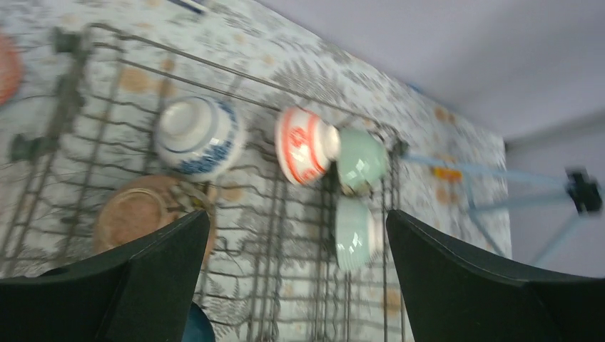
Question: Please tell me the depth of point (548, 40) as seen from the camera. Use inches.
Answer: 21.2 in

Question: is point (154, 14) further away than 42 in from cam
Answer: no

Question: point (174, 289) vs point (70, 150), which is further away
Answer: point (70, 150)

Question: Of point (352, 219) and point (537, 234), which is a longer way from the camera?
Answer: point (537, 234)

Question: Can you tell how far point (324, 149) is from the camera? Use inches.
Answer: 16.2 in

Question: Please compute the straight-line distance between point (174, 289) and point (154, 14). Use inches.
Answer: 19.0 in

